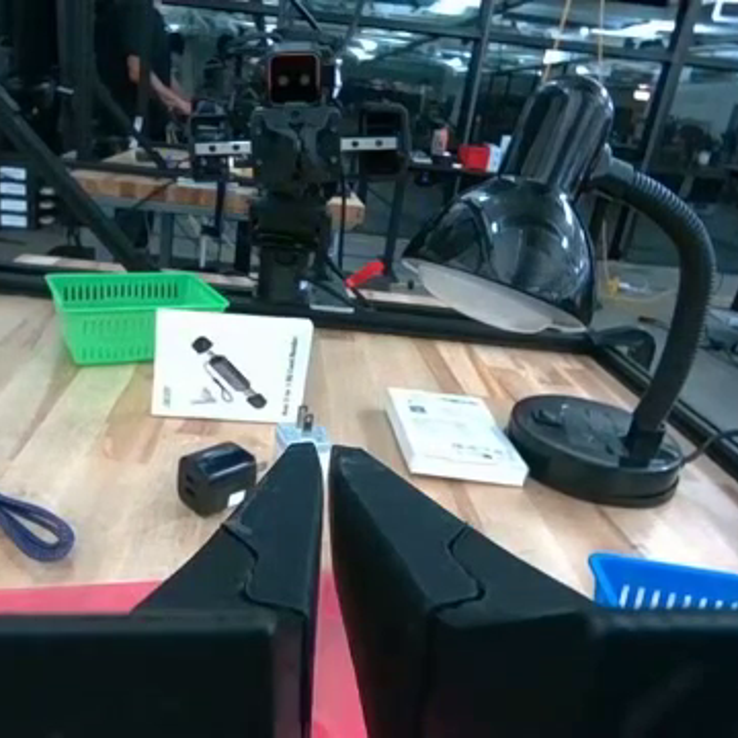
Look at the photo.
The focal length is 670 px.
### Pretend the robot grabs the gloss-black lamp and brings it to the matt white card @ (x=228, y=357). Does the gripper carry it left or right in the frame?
left

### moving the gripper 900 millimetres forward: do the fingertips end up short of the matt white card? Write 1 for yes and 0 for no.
0

